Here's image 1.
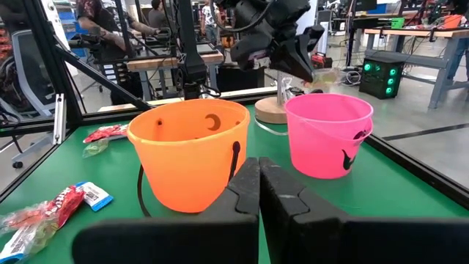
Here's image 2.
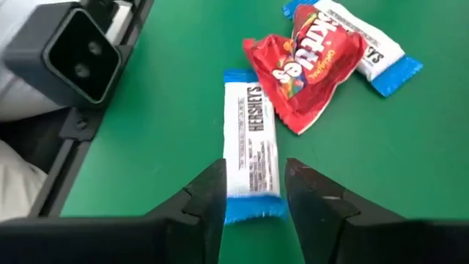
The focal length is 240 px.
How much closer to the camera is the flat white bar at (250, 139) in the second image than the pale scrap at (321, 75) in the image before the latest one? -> 26.8 centimetres
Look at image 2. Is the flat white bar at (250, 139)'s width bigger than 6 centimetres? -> No
